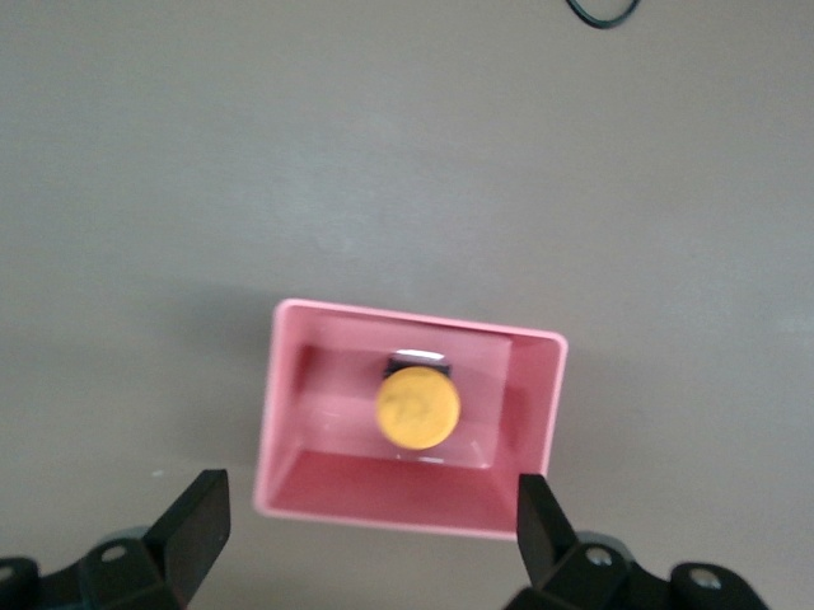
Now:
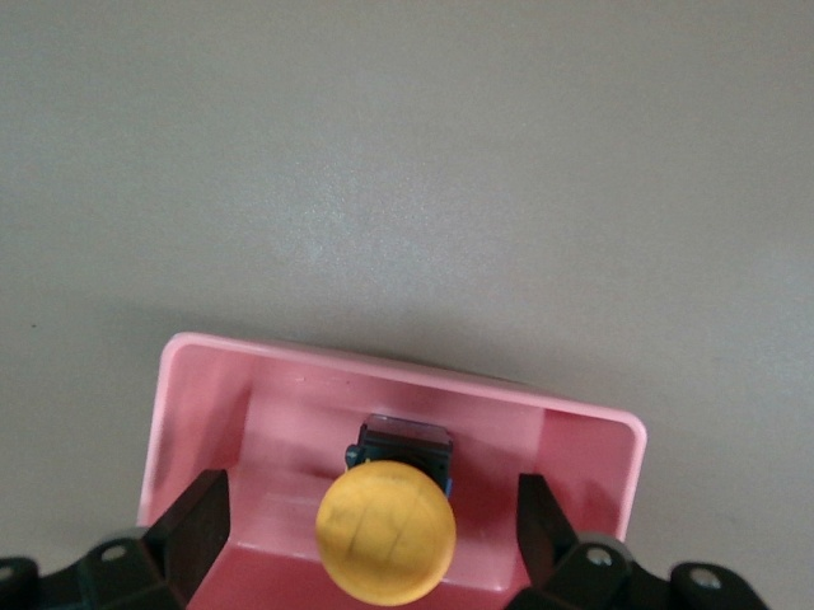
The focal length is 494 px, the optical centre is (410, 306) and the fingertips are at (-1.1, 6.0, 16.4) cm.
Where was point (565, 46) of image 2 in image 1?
[514, 91]
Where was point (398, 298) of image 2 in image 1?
[408, 272]
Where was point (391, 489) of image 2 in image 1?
[420, 381]
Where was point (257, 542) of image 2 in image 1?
[319, 445]
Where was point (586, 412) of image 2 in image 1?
[531, 334]
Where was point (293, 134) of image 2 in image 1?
[327, 160]
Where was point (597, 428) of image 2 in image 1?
[540, 346]
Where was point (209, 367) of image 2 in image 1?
[296, 321]
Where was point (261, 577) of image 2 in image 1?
[326, 465]
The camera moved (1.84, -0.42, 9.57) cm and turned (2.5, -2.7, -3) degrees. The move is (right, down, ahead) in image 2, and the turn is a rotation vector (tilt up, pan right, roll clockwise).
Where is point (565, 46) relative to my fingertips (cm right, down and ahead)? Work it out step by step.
In image 1: (514, 91)
Lens distortion: small
With the camera's turn undone = (514, 91) rotated by (-2.5, 2.7, 3) degrees = (547, 120)
Shift in y = 120 - 46 = 74 px
Pixels from centre = 120 - 306 = -186 px
Depth = (focal length * move down - pixels from centre * move ahead) / shift = (494 * (-0.42) - (-186) * 9.57) / 74 = (-207.48 - (-1780.02)) / 74 = 1572.54 / 74 = 21.3 cm
Right of the camera ≈ 6.7 cm
Down from the camera ≈ -11.4 cm
From the fingertips = (right, down, depth) - fingertips = (6.7, -11.4, 21.3) - (-1.1, 6.0, 16.4) = (7.8, -17.4, 4.9) cm
If I closed now, would that point be between the fingertips? no
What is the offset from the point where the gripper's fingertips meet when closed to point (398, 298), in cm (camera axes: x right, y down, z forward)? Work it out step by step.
In image 1: (408, 272)
Lens distortion: small
With the camera's turn undone = (408, 272) rotated by (-2.5, 2.7, 3) degrees = (432, 294)
Shift in x = 432 - 398 = 34 px
Pixels from centre = 432 - 410 = 22 px
Depth = (focal length * move right - pixels from centre * move ahead) / shift = (494 * 1.84 - 22 * 9.57) / 34 = (908.96 - 210.54) / 34 = 698.42 / 34 = 20.5 cm
Right of the camera = (x - centre x) * depth / focal length = (398 - 410) * 20.5 / 494 = -0.5 cm
Down from the camera = (y - centre y) * depth / focal length = (298 - 306) * 20.5 / 494 = -0.3 cm
From the fingertips = (right, down, depth) - fingertips = (-0.5, -0.3, 20.5) - (-1.1, 6.0, 16.4) = (0.6, -6.3, 4.1) cm
If I closed now, would that point be between the fingertips? no
